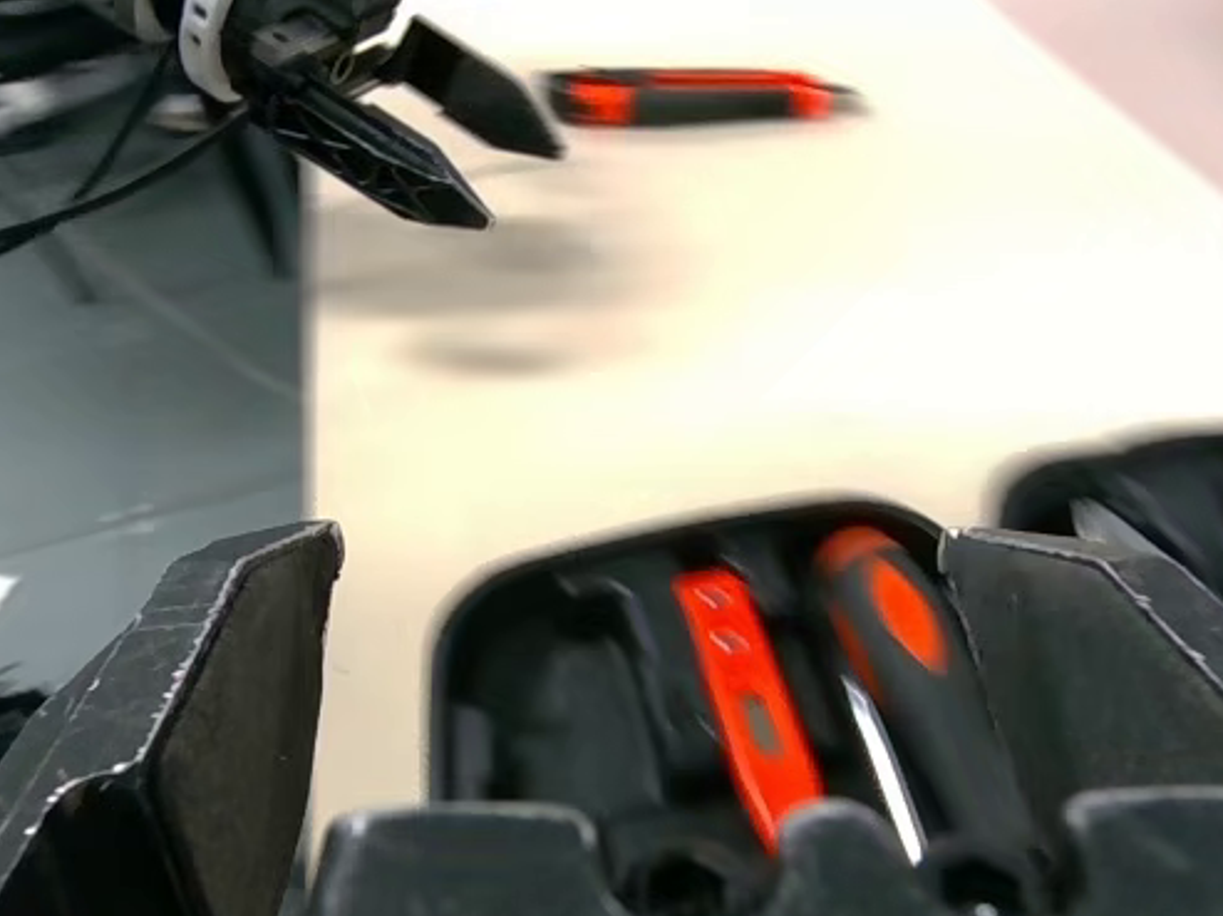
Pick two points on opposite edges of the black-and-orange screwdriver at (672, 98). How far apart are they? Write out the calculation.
Real span ≈ 15.2 cm
Edge pixels: (549, 98), (859, 98)
Span in pixels = 859 - 549 = 310 px
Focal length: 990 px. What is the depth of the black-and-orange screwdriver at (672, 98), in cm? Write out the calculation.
Depth = focal length · real span / span in pixels = 990 · 15.2 / 310 = 48.5 cm
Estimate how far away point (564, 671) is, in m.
0.249
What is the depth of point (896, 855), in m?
0.050
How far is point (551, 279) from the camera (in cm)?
37.9
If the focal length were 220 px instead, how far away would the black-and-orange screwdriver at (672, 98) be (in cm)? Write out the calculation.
Depth = focal length · real span / span in pixels = 220 · 15.2 / 310 = 10.8 cm
